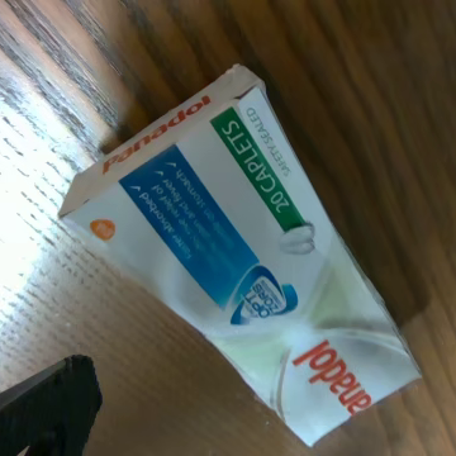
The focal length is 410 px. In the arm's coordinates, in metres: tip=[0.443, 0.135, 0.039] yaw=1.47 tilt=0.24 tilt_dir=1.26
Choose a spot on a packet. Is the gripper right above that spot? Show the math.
Packet: pixel (196, 207)
Where the gripper would land: (268, 336)
Gap right in the picture ≈ -0.015 m
Gap up in the picture ≈ 0.037 m
Picture right, in the arm's axes = (cos(yaw), sin(yaw)) = (cos(1.47), sin(1.47)) = (0.101, 0.995)
Picture up, in the arm's axes = (-sin(yaw), cos(yaw)) = (-0.995, 0.101)
Move = gap right · picture right + gap up · picture up = -0.015 · (0.101, 0.995) + 0.037 · (-0.995, 0.101) = (-0.038, -0.011) m
Goal = tip + move = (0.443, 0.135) + (-0.038, -0.011) = (0.405, 0.124) m
Length of the move = √((-0.038)² + (-0.011)²) = 0.040 m
Lined up (within 0.02 m)? 0.040 ≥ 0.02, so no
